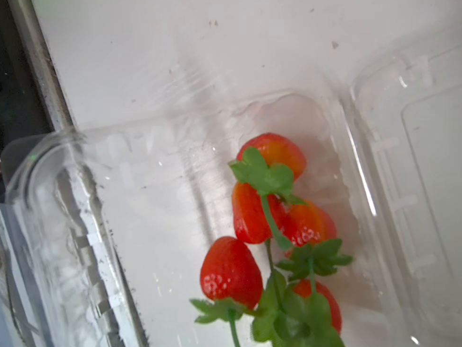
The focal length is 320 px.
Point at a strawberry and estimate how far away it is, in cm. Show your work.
Pixel: (230, 275)
Opposite edges: (202, 263), (262, 278)
Size in the image = √((262 - 202)² + (278 - 263)²) = 62 px
True size ≈ 2.3 cm
Depth = focal length · true size / size in the image = 320 · 2.3 / 62 = 11.9 cm
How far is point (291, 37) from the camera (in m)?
0.131
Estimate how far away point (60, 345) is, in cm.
18.5
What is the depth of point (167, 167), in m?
0.155
